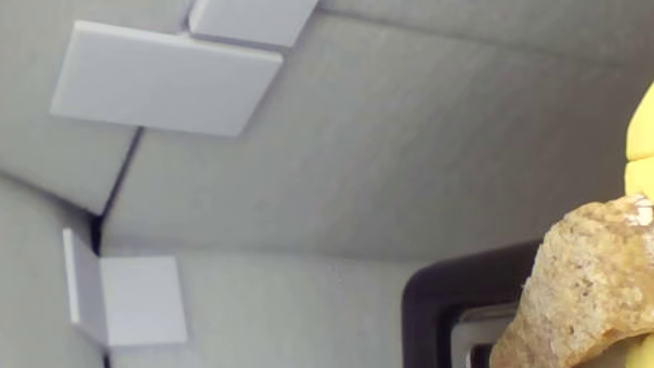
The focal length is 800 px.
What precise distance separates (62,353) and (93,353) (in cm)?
4.9

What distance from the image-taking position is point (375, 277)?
73.1 cm

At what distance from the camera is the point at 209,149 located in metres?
0.570

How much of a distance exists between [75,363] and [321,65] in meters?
0.254

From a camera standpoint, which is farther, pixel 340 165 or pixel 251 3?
pixel 340 165

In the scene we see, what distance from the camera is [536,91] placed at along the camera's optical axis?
1.963 feet

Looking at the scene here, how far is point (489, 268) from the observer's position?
51.9 centimetres

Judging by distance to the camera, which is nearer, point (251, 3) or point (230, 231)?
point (251, 3)

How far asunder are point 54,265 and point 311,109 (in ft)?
0.684

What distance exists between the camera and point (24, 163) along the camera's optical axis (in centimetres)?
53.5

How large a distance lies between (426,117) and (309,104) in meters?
0.090

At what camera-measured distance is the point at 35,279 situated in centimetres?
51.8

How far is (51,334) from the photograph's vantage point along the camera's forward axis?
508 millimetres

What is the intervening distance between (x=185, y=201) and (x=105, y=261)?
0.082 m

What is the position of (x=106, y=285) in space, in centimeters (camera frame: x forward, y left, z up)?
(61.4, 17.0, -7.7)

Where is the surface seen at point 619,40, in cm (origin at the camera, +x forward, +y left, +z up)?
(57.4, -18.4, 8.9)

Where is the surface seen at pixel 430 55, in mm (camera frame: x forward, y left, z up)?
(544, -64, 80)

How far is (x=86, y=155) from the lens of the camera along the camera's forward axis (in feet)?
1.793

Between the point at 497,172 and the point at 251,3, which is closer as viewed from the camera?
the point at 251,3

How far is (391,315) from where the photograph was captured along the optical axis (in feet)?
2.353

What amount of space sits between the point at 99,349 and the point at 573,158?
396mm
